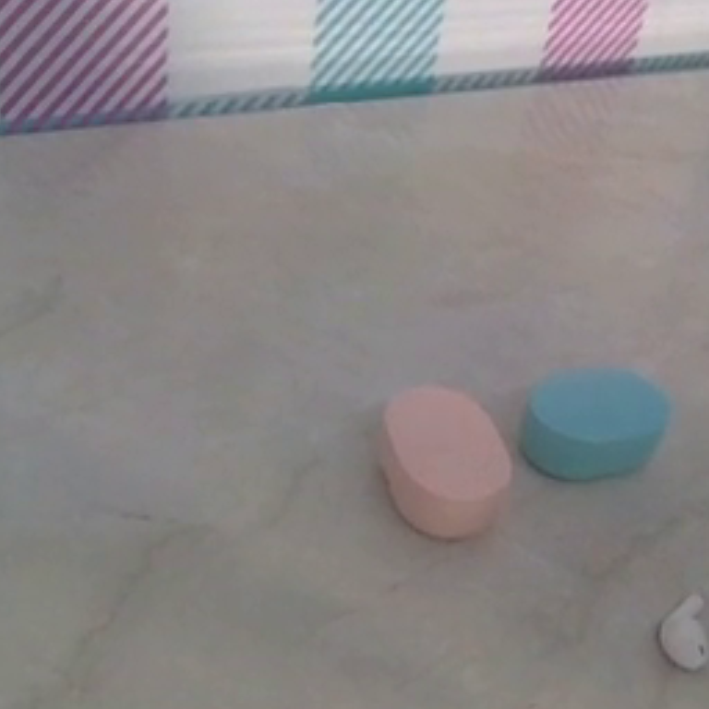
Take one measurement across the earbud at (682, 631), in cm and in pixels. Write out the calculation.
Physical size ~ 2.3 cm
Edges: (679, 604), (687, 670)
Apparent size = sqrt((687 - 679)**2 + (670 - 604)**2) = 66 px
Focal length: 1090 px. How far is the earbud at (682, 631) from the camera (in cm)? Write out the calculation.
Depth = focal length * physical size / apparent size = 1090 * 2.3 / 66 = 38.0 cm
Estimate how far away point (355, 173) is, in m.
0.561
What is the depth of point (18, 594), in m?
0.327
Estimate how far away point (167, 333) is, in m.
0.432
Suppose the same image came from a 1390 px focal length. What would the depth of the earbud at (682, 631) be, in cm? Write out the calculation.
Depth = focal length * physical size / apparent size = 1390 * 2.3 / 66 = 48.4 cm
